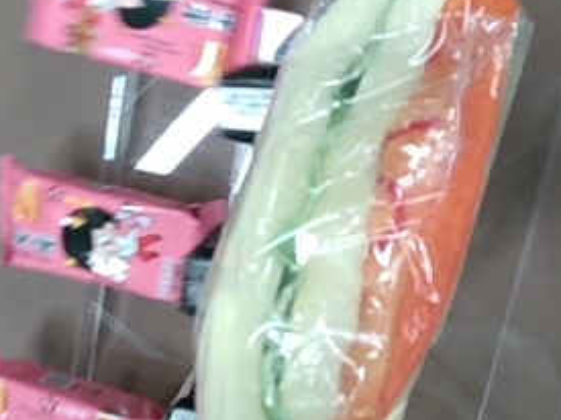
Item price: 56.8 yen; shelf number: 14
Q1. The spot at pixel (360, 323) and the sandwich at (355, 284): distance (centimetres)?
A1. 0.7 cm.

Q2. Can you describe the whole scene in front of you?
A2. A long item in shiny clear wrapping, with pale, green and orange layers like a sandwich, fills much of the view. Pink packages with printed pictures are spaced down the left side, over a brownish surface. The picture is somewhat blurry, and there are bright reflections on the plastic.

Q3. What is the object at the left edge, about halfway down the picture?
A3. A pink package with a cartoon design

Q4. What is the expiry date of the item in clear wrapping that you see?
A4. I can't tell from the photo.

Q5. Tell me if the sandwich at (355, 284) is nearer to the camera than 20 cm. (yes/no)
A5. Yes.

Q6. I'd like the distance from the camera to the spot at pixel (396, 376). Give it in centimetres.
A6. 14.8 cm.

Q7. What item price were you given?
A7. 56.8 yen

